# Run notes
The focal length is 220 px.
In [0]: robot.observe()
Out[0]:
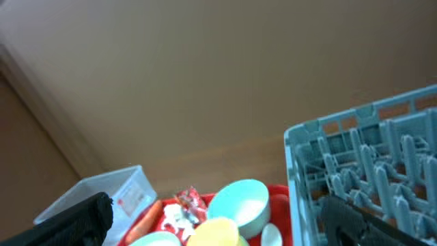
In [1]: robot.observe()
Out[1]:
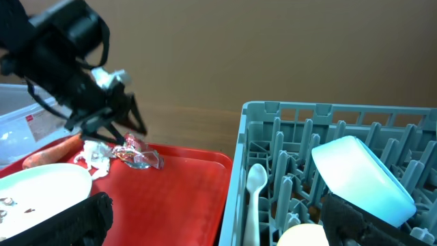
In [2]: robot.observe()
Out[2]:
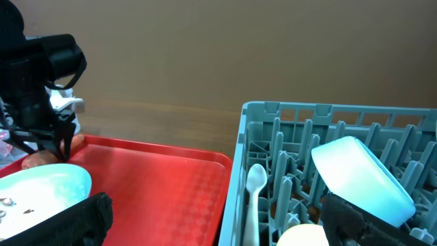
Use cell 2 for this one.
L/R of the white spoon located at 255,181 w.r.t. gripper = right
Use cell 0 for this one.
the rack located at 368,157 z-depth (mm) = 326
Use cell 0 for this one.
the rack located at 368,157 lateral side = right
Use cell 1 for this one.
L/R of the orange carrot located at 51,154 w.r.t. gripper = left
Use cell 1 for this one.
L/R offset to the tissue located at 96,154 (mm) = left by 234
